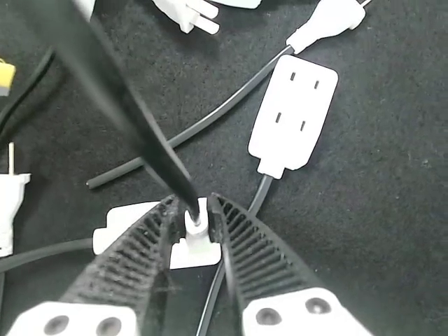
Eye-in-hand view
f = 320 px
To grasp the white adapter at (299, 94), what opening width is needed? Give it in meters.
0.030 m
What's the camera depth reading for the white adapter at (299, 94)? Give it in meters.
0.146 m
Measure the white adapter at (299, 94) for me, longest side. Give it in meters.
0.056 m
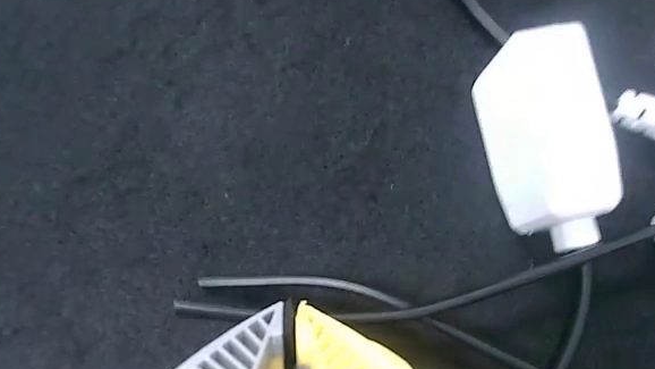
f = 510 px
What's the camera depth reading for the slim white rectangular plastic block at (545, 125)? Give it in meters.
0.129 m
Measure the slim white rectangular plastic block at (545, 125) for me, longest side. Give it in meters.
0.057 m
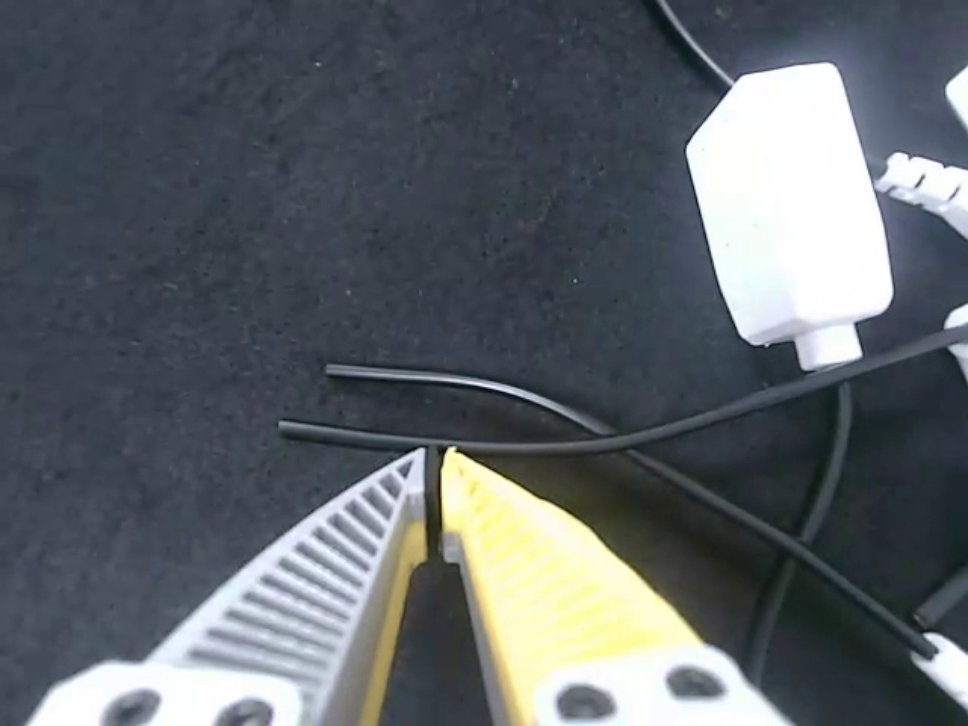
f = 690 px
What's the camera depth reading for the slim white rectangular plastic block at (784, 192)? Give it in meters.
0.124 m
